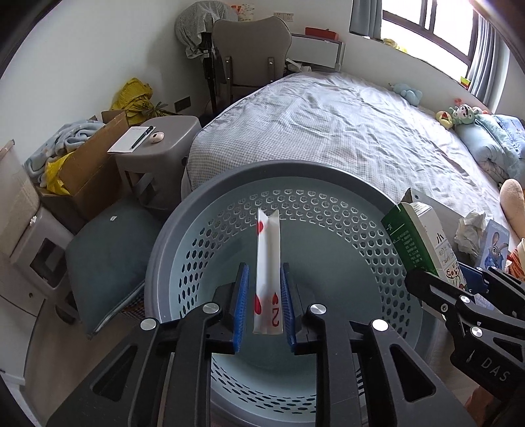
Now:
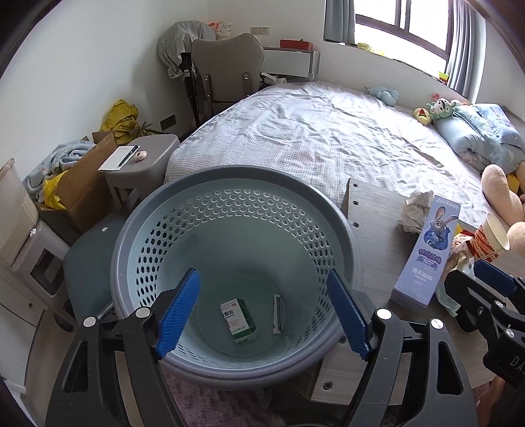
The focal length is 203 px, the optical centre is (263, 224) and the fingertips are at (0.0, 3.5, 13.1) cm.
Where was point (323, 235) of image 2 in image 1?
[388, 242]
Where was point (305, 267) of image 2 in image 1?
[359, 275]
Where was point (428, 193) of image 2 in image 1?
[482, 215]
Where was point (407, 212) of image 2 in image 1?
[464, 232]
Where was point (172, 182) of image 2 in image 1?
[218, 178]
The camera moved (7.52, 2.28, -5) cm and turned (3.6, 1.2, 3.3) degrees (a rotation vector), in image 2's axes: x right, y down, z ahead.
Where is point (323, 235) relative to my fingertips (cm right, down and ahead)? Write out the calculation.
Same point in image 1: (388, 242)
Lens distortion: too large to triangulate
Depth by eye ≈ 25.1 cm
Right of the camera ≈ 7.7 cm
Down from the camera ≈ 1.4 cm
From the fingertips = (right, down, depth) - fingertips = (7.7, 1.4, 25.1) - (0.0, 3.5, 13.1) = (7.7, -2.1, 12.0) cm
Between the fingers? no
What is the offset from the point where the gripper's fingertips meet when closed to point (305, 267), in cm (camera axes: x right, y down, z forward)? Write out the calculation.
Same point in image 1: (359, 275)
Lens distortion: too large to triangulate
Depth by eye ≈ 30.0 cm
Right of the camera ≈ 6.5 cm
Down from the camera ≈ 6.6 cm
From the fingertips = (right, down, depth) - fingertips = (6.5, 6.6, 30.0) - (0.0, 3.5, 13.1) = (6.5, 3.1, 16.9) cm
Between the fingers? no
